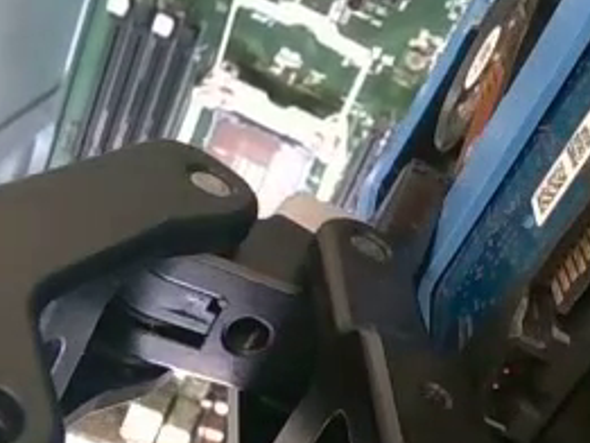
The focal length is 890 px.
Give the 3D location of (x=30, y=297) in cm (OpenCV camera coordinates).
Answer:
(-2.2, 0.7, 8.2)

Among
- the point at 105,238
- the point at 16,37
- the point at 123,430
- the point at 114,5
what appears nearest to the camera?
the point at 105,238

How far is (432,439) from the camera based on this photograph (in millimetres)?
79

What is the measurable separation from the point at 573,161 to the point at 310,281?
3.4cm

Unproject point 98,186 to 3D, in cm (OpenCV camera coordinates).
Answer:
(-2.0, -0.3, 9.9)

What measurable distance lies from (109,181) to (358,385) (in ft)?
0.115

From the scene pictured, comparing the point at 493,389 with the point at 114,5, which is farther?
the point at 114,5

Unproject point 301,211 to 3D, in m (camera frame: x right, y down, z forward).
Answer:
(0.001, -0.001, 0.122)

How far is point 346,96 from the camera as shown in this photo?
1.408 ft

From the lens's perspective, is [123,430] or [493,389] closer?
[493,389]

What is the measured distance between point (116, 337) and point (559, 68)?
62 millimetres

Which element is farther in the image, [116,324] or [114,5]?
[114,5]

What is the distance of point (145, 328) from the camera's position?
104mm

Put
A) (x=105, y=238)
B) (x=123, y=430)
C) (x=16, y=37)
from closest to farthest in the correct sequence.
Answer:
(x=105, y=238) → (x=16, y=37) → (x=123, y=430)

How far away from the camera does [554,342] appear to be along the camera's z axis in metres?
0.094

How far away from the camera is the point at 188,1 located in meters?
0.426

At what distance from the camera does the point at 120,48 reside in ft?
1.439

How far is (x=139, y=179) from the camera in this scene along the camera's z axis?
10.3 cm

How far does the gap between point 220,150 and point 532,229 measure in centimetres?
35.7

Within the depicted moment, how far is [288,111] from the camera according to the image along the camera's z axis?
435 millimetres

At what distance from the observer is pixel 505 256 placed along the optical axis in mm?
106

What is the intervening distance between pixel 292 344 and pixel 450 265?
2.6 centimetres

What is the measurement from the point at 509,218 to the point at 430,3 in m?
0.313
